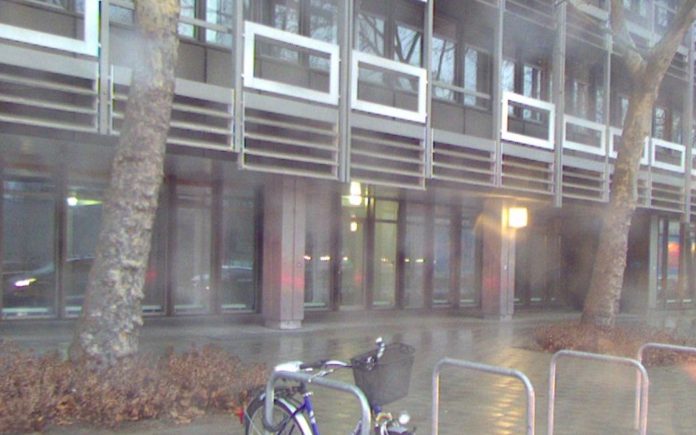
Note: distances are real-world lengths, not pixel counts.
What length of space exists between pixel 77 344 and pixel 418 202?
56.3ft

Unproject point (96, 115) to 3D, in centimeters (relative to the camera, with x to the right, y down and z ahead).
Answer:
(-381, -147, 1266)

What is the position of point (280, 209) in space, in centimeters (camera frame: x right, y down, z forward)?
(-138, -14, 1699)

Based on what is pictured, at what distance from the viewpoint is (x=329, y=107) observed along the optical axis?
52.1ft

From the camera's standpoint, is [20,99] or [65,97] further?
[65,97]

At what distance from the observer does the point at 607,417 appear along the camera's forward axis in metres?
8.33

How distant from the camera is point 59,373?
7.88 meters

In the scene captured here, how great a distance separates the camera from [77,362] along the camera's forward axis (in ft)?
24.2

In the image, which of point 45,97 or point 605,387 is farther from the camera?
point 45,97

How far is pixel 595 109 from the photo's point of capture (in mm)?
24790

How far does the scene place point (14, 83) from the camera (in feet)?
42.3

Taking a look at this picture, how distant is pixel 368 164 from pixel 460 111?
4772mm

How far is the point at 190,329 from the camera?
15.7 meters

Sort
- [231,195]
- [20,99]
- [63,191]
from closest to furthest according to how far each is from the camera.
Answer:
[20,99]
[63,191]
[231,195]

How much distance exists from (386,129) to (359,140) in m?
1.10

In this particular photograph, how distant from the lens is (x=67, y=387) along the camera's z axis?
7.78m

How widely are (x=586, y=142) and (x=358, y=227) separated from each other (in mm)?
6905

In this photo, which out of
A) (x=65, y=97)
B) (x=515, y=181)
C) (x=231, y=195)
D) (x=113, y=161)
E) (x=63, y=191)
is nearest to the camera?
(x=113, y=161)

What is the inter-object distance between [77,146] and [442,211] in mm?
14569

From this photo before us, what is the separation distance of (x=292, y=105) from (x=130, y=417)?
8821 millimetres

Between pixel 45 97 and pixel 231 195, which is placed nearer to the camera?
pixel 45 97

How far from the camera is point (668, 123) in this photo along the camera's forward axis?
102ft

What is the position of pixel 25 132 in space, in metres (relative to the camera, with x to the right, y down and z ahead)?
(-5.01, -1.26, 12.97)
